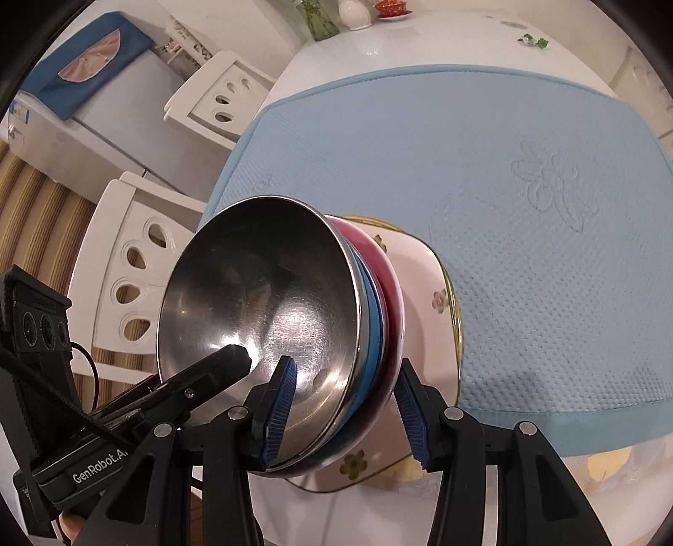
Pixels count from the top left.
[request] From the camera, how far is point x=334, y=77?
[a] 0.667 m
[b] 1.214 m
[c] 0.367 m
[reply] [c] 0.367 m
[request] depth of point x=527, y=411
[a] 0.078 m
[b] 0.138 m
[c] 0.244 m
[d] 0.044 m
[reply] [b] 0.138 m
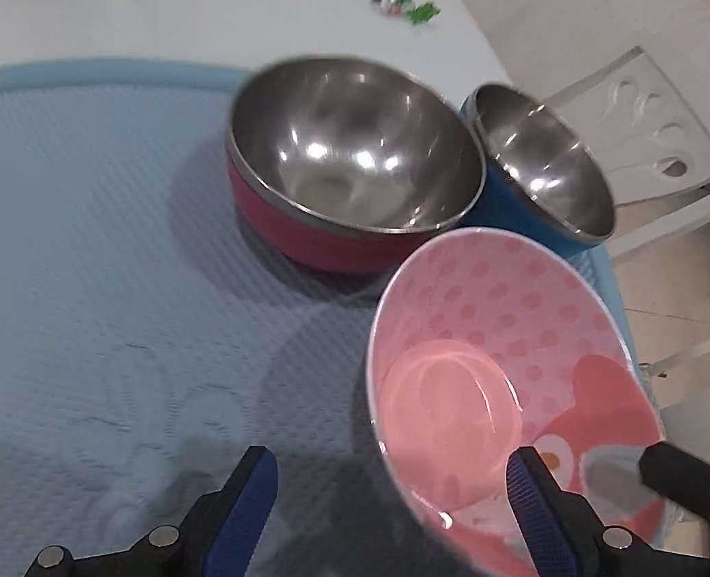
[request] From the camera, how far is point x=413, y=258?
[a] 0.075 m
[b] 0.143 m
[c] 0.271 m
[reply] [b] 0.143 m
[request] depth of point x=404, y=137
[a] 0.300 m
[b] 0.207 m
[reply] [b] 0.207 m
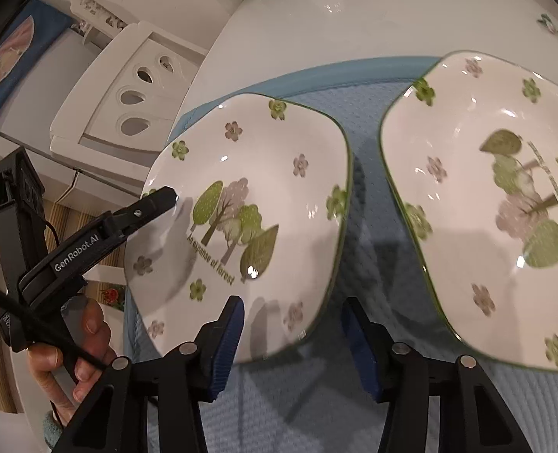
[request] From the camera, how far is point x=246, y=431?
[a] 0.048 m
[b] 0.113 m
[c] 0.074 m
[reply] [b] 0.113 m
[request] depth of point x=351, y=289
[a] 0.069 m
[b] 0.114 m
[reply] [b] 0.114 m
